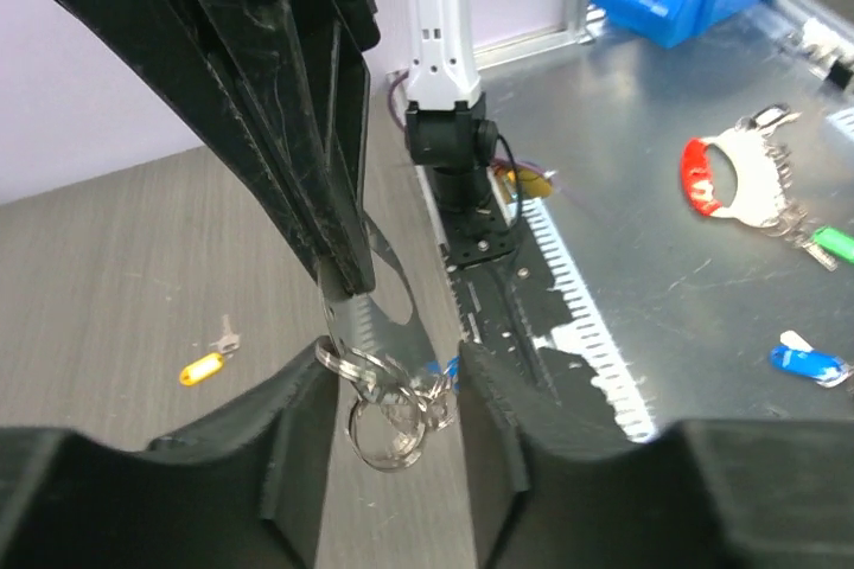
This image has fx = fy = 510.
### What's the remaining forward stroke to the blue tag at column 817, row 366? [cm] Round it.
14 cm

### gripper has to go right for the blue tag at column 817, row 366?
Yep

